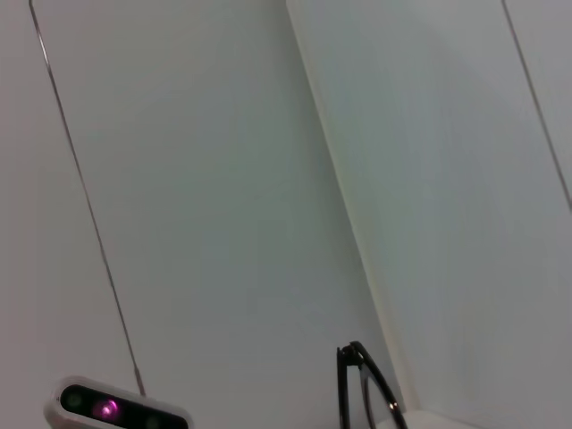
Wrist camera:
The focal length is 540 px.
depth reading for the spot at (5,130) = 66.6 cm
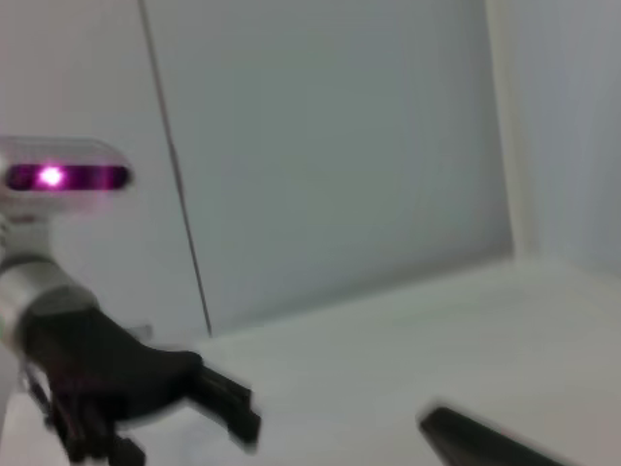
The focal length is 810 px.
depth reading for the spot at (414,437) = 54.5 cm
